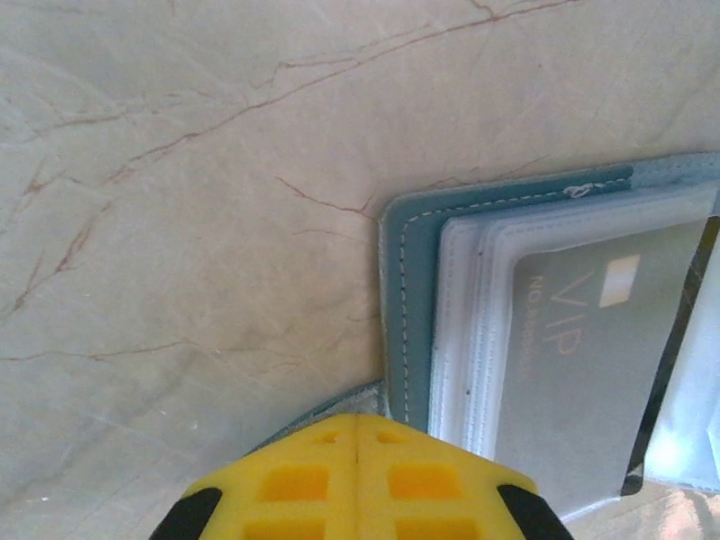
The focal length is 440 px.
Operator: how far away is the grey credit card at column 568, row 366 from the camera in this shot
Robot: around 0.101m
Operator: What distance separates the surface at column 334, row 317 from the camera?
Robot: around 0.087m
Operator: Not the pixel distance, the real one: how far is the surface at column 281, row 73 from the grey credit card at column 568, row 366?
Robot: around 0.087m
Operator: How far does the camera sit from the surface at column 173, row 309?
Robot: around 0.075m
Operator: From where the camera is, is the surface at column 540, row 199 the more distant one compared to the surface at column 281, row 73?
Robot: yes
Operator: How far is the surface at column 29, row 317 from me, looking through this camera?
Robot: around 0.068m
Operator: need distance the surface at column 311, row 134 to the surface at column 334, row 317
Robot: around 0.035m
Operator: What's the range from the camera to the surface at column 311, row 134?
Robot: around 0.072m
